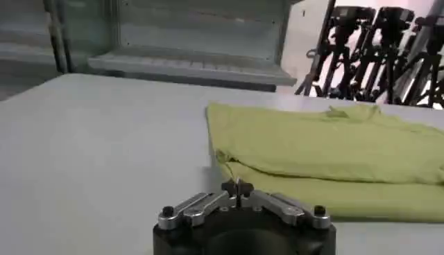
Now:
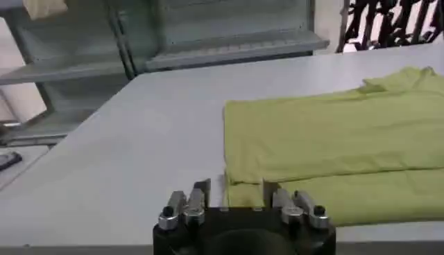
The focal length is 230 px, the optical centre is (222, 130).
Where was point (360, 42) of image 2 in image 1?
[320, 87]
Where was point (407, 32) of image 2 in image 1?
[361, 86]
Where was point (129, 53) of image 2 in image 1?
[65, 44]
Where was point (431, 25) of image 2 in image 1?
[378, 84]
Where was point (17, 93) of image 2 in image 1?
out of view
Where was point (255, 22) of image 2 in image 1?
[224, 44]
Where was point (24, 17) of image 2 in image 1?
out of view
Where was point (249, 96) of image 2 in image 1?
[216, 136]
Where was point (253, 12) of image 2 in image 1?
[223, 32]
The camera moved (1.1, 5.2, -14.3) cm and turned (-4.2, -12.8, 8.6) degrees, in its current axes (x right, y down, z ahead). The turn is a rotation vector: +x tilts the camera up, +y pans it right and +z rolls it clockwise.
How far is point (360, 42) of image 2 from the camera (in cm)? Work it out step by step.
In image 1: (320, 87)
Lens distortion: small
Without the rotation = (320, 87) rotated by (4.2, 12.8, -8.6) degrees = (380, 42)
Parallax in x = 380 - 360 = 20 px
Pixels from centre = 380 - 222 = 158 px
Depth = (focal length * move right - pixels from centre * move ahead) / parallax = (230 * 1.1 - 158 * (-14.3)) / 20 = (253 - (-2259.4)) / 20 = 2512.4 / 20 = 125.6 cm
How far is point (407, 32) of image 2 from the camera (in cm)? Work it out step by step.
In image 1: (361, 86)
Lens distortion: small
Without the rotation = (361, 86) rotated by (4.2, 12.8, -8.6) degrees = (436, 29)
Parallax in x = 436 - 407 = 29 px
Pixels from centre = 436 - 222 = 214 px
Depth = (focal length * move right - pixels from centre * move ahead) / parallax = (230 * 1.1 - 214 * (-14.3)) / 29 = (253 - (-3060.2)) / 29 = 3313.2 / 29 = 114.2 cm
